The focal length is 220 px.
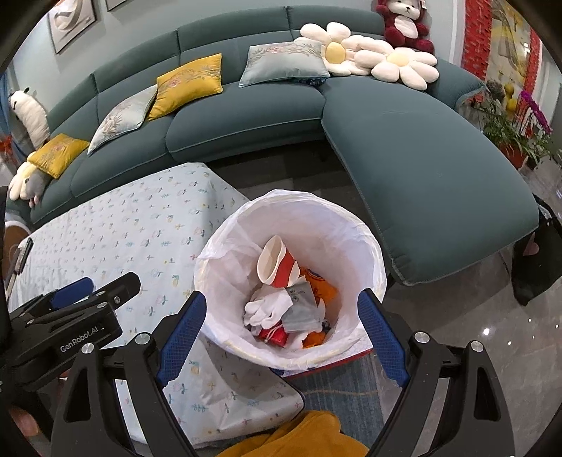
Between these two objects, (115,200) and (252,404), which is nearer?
(252,404)

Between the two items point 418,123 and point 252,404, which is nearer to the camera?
point 252,404

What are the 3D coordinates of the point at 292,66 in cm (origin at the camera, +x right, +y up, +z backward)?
(4.8, 77.8, -77.5)

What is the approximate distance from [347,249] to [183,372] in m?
0.310

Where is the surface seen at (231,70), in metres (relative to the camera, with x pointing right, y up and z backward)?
(-0.296, 0.964, -0.976)

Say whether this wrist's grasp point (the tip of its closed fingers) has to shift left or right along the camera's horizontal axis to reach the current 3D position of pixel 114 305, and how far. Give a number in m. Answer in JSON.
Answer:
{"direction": "left", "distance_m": 0.117}

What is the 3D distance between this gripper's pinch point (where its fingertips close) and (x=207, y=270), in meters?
0.185

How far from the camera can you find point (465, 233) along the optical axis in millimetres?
371

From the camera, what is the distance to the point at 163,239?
1.167ft

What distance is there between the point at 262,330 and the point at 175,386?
19.8 cm

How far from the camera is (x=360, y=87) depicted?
781mm

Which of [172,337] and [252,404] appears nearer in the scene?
[172,337]

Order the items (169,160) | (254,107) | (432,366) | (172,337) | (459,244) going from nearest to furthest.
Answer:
(432,366) → (172,337) → (459,244) → (254,107) → (169,160)

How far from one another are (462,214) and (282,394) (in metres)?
0.537

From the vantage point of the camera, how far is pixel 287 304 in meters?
0.386

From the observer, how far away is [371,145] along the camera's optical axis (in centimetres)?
53.9

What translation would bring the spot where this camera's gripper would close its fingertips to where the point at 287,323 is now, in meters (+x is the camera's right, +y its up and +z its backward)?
(0.008, -0.120, -0.243)

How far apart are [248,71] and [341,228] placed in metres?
0.995

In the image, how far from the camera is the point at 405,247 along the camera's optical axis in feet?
1.342

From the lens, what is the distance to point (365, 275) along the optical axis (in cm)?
29.9

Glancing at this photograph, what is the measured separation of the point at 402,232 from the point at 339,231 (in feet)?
0.607

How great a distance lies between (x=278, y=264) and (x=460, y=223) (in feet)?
1.393

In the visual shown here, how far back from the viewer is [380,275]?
255mm

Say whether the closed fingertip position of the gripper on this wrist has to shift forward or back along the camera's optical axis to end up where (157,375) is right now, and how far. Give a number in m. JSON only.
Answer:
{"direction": "back", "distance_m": 0.074}

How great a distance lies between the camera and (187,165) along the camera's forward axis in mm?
483

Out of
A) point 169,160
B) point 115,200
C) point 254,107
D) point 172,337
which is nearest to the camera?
point 172,337

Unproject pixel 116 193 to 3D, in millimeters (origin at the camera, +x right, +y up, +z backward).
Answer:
(-465, 121, -474)
